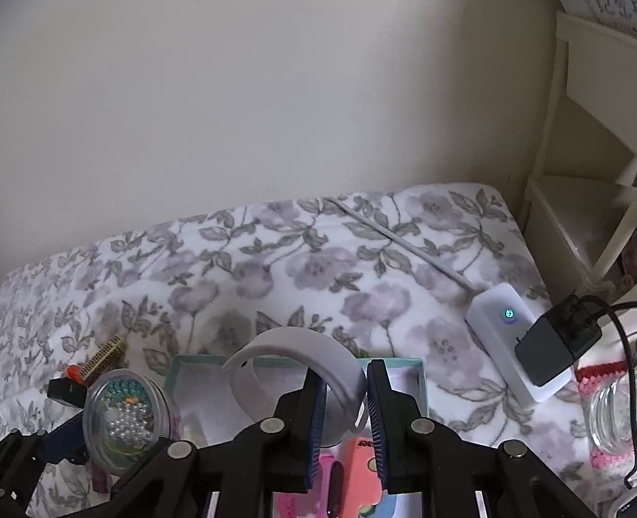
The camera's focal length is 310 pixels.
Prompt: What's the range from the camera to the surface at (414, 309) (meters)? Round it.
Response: Around 0.29 m.

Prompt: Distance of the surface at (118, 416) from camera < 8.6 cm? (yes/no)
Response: No.

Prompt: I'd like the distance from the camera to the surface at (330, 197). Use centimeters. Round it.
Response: Around 42 cm.

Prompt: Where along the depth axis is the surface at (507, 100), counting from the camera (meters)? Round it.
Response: Around 0.32 m.

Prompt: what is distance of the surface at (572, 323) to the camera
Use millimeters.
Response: Around 146 mm.

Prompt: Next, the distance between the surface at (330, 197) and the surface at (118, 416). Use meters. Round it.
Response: Around 0.36 m.

